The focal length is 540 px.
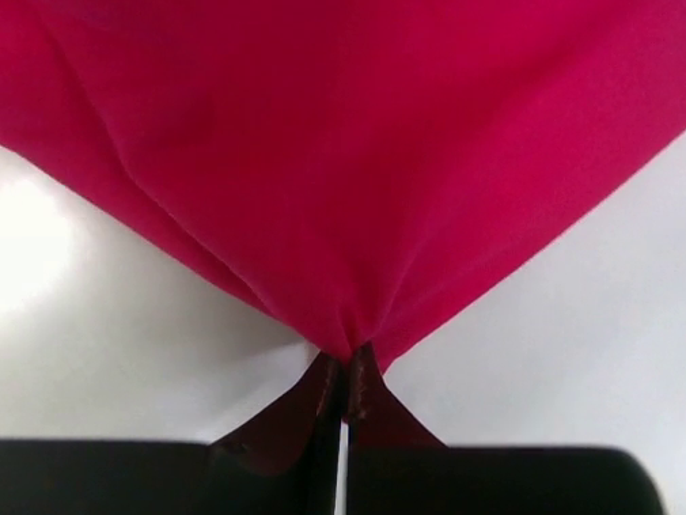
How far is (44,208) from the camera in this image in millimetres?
125

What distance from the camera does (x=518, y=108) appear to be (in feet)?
0.464

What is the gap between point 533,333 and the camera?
182 mm

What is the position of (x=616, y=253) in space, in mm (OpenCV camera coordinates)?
(95, -1, 181)

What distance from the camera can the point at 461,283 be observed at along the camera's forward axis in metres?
0.156

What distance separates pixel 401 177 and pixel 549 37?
5.4 centimetres

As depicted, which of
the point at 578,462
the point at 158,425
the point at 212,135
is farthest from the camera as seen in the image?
the point at 158,425

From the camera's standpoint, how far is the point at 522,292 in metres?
0.174

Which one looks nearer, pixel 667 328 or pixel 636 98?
pixel 636 98

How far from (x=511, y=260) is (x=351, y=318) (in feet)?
0.178

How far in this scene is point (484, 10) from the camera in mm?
134

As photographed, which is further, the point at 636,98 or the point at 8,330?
the point at 636,98

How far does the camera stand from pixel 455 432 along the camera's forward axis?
186 millimetres

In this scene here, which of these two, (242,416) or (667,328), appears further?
(667,328)

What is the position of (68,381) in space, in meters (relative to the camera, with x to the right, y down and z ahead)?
(-0.071, 0.032, 0.139)

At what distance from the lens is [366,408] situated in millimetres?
92

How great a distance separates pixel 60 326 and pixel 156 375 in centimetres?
2.7

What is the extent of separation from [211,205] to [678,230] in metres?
0.163

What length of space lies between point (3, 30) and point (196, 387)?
0.310 feet

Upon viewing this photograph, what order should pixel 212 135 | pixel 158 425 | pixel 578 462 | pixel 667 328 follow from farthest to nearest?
pixel 667 328
pixel 158 425
pixel 212 135
pixel 578 462

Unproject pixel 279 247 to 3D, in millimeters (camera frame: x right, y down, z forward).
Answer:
(-16, -2, 134)

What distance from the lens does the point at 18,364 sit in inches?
5.29

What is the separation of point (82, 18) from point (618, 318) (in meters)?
0.188
